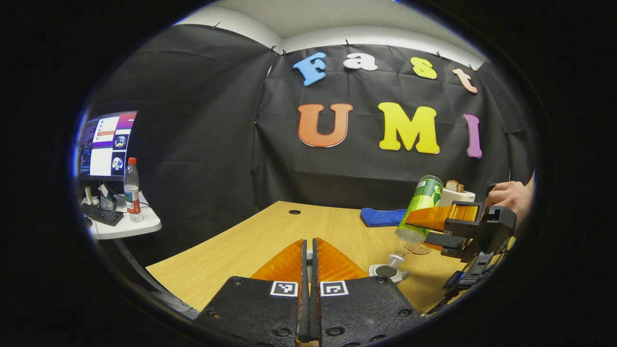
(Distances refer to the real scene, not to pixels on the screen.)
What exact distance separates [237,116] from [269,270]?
3.063ft

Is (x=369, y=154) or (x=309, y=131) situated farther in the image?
(x=309, y=131)

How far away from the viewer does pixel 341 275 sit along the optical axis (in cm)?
8.1

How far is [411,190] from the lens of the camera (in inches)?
25.53

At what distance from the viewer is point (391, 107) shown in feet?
2.229

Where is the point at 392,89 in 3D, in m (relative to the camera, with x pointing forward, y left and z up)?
(0.669, -0.491, 0.575)

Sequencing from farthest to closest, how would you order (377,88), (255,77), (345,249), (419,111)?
(255,77), (377,88), (419,111), (345,249)

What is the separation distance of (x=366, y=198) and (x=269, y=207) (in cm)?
48.1

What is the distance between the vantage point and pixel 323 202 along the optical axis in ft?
2.657

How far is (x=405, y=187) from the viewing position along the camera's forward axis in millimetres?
660

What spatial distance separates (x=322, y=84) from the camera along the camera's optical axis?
0.842m

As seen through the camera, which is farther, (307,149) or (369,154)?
(307,149)

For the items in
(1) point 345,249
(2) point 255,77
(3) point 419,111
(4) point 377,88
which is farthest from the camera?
(2) point 255,77

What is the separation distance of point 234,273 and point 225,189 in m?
0.650

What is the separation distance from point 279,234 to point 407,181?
2.114 feet

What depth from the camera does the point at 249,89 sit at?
823mm

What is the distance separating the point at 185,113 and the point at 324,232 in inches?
33.97

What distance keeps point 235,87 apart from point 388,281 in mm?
1087

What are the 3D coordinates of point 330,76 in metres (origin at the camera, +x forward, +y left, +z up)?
(0.822, -0.147, 0.749)

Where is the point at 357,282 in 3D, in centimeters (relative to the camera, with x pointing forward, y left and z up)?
(6.6, -2.9, -7.1)

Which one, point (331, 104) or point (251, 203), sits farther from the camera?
point (251, 203)

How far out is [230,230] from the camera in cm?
40.0

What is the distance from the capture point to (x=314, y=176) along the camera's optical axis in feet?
2.674
